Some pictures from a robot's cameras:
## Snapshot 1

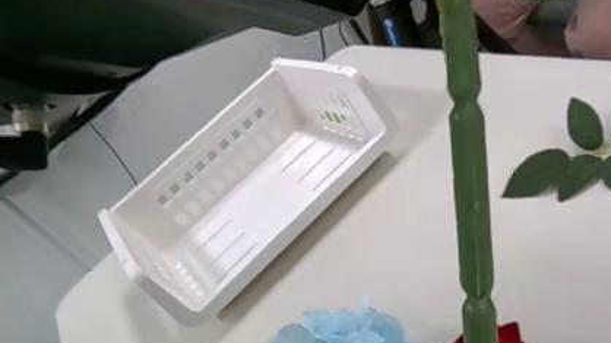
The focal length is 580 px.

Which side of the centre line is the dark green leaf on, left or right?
right

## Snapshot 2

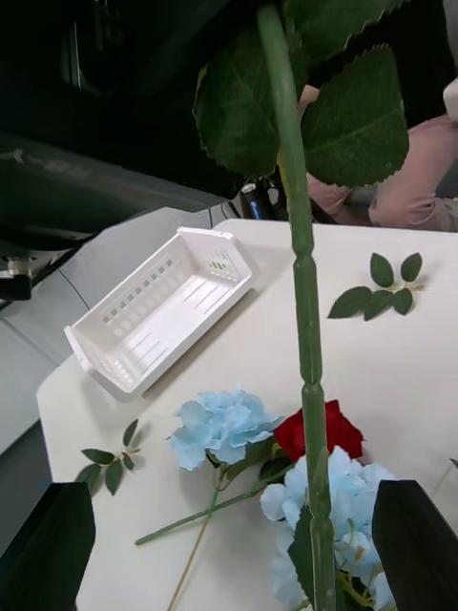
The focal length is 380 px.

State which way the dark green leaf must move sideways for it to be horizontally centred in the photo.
left

